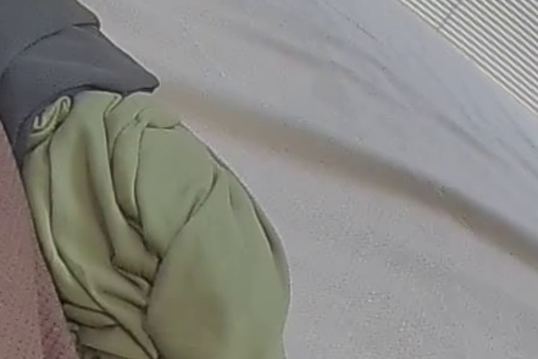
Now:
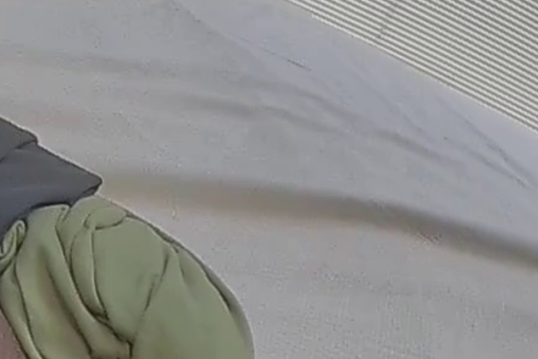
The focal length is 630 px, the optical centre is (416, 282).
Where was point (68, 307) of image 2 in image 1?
[99, 201]
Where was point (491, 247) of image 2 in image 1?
[531, 254]
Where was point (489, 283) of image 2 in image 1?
[526, 290]
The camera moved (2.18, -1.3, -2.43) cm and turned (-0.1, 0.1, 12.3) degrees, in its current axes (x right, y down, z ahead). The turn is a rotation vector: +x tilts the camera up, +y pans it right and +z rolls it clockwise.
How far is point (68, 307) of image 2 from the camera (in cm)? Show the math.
In image 1: (99, 201)
Lens distortion: too large to triangulate
Depth by eye: about 21.1 cm
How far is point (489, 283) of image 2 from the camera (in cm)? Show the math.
In image 1: (526, 290)
Lens distortion: small
Corrected for the turn = (526, 290) rotated by (0.1, -0.1, -12.3) degrees = (524, 265)
Parallax in x = 524 - 489 = 35 px
Pixels from centre = 524 - 416 = 108 px
Depth = (focal length * move right - pixels from centre * move ahead) / parallax = (630 * 2.18 - 108 * (-2.43)) / 35 = (1373.4 - (-262.44)) / 35 = 1635.84 / 35 = 46.7 cm
